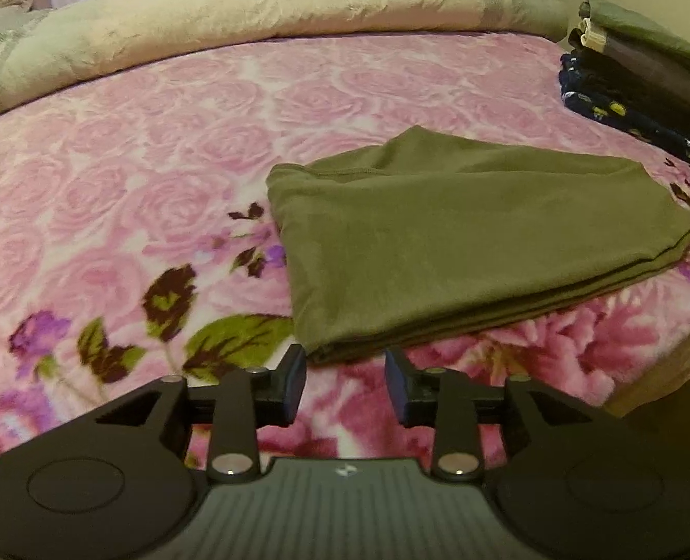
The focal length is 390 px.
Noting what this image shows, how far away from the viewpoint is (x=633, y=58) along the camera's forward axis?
1.288 feet

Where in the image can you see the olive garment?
[462,235]

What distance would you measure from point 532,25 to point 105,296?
1.078 metres

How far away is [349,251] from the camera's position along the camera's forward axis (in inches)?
9.88

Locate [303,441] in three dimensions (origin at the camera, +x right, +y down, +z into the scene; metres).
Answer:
(-0.022, 0.086, 0.192)

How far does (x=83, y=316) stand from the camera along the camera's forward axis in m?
0.231

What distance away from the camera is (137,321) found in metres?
0.233

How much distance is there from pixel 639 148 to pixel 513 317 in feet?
1.487

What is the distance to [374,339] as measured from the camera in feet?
0.731

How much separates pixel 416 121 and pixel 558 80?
420mm

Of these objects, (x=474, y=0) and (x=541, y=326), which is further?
(x=474, y=0)

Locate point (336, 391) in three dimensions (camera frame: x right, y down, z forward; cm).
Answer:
(-0.5, 6.3, 21.4)

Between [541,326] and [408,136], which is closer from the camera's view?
[541,326]

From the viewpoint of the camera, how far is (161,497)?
0.049m

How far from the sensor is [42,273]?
25.1 cm

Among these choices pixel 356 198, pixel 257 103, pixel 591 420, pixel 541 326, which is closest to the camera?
pixel 591 420

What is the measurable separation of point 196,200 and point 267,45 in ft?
1.471

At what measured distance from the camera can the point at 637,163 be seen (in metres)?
0.342
